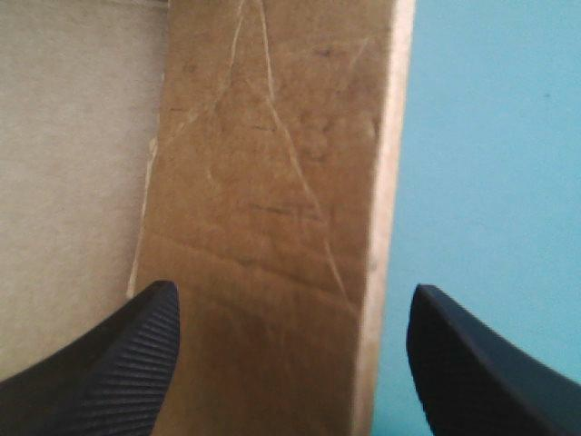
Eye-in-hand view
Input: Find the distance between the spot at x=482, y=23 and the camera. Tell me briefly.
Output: 206 mm, roughly.
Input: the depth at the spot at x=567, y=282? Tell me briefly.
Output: The camera is 203 mm from the spot at x=567, y=282.
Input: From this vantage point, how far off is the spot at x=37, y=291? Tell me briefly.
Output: I'd say 190 mm.
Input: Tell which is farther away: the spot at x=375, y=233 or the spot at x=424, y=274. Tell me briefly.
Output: The spot at x=424, y=274 is deeper.
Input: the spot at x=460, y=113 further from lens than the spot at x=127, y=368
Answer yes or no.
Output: yes
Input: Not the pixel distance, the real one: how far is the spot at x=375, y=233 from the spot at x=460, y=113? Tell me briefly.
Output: My estimate is 135 mm.
